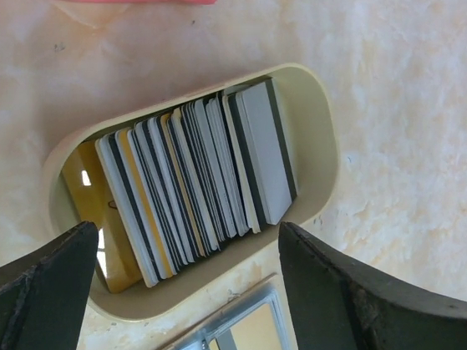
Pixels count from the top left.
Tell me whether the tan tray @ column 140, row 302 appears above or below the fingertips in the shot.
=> Below
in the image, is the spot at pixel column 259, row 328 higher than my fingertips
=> Nope
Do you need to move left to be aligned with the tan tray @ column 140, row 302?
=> Yep
